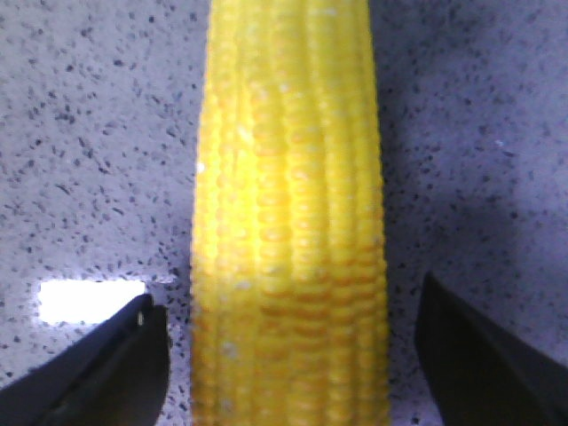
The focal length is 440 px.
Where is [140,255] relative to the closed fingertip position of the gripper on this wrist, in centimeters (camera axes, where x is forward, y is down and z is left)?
(2.8, -1.5, 4.9)

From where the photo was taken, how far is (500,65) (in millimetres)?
141

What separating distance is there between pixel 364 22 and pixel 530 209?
0.270ft

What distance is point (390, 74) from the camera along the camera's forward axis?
141mm

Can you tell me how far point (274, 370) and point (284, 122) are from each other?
55mm

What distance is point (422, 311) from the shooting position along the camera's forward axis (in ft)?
0.369

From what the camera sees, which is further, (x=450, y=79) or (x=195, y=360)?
(x=450, y=79)

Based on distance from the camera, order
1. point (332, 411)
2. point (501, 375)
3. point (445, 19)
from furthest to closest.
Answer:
point (445, 19)
point (332, 411)
point (501, 375)

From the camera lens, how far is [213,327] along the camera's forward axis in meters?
0.102

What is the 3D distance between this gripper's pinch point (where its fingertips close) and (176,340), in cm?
4.9

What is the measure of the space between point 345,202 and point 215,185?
3.0 cm

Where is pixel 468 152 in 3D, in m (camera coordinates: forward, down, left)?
(0.142, -0.016, -0.060)

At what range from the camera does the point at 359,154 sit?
10.3cm

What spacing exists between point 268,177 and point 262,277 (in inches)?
0.86

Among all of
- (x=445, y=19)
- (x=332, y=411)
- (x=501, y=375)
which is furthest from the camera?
(x=445, y=19)

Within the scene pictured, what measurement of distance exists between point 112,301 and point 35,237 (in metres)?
0.033

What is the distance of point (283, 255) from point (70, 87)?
0.317 feet

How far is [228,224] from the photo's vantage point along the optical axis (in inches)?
3.88

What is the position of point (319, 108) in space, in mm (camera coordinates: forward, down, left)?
(101, -22, -9)

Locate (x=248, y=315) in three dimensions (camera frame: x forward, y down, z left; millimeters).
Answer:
(97, 25, 7)

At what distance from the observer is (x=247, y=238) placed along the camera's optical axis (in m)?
0.097

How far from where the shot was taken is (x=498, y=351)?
3.17 inches

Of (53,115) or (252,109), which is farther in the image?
(53,115)

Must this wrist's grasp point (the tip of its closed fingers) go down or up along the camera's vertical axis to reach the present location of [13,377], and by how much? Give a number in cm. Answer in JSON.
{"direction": "down", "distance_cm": 2.6}

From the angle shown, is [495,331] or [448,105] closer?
[495,331]

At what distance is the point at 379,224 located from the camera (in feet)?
0.347

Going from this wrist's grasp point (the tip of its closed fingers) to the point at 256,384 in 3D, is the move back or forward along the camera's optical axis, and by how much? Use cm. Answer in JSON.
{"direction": "back", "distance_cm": 1.9}
